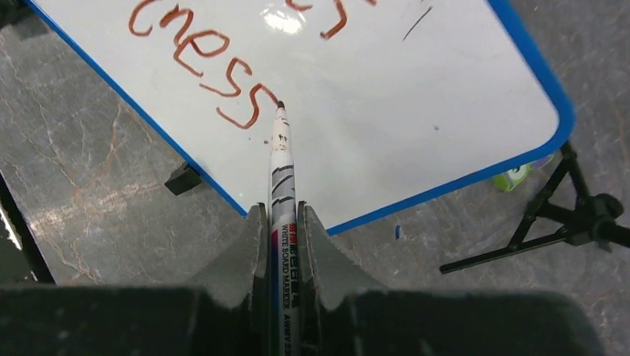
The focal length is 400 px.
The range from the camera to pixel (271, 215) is 12.6 cm.
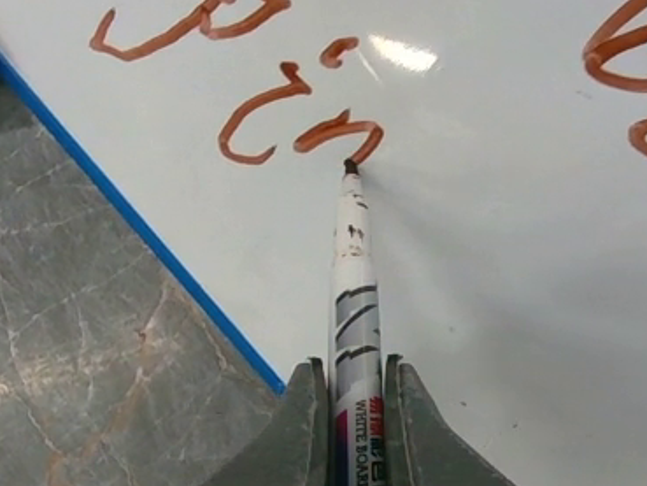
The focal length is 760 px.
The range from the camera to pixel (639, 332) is 16.6 cm.
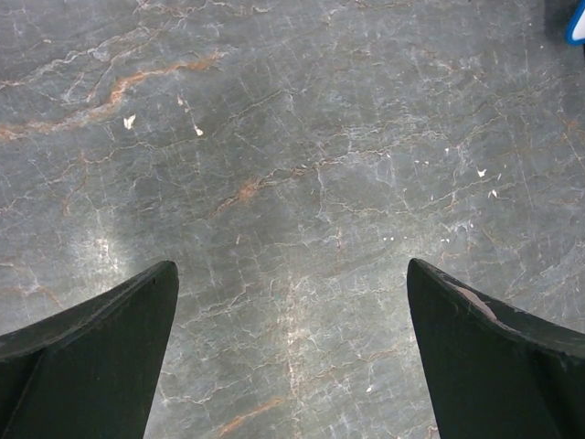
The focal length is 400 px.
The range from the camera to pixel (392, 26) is 34.4 cm.
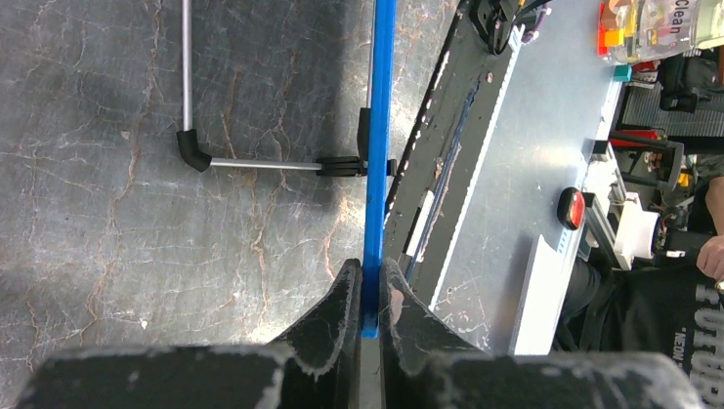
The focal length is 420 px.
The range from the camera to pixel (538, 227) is 65.7 cm.
